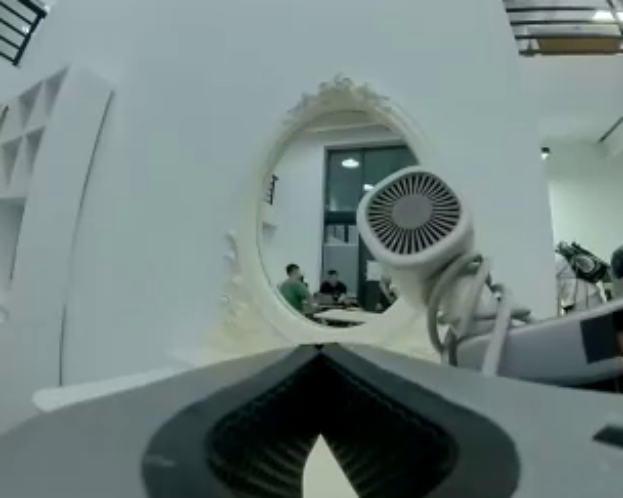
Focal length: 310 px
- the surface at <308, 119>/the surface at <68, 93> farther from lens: the surface at <68, 93>
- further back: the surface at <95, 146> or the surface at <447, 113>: the surface at <95, 146>
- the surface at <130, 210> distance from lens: 106.7 centimetres
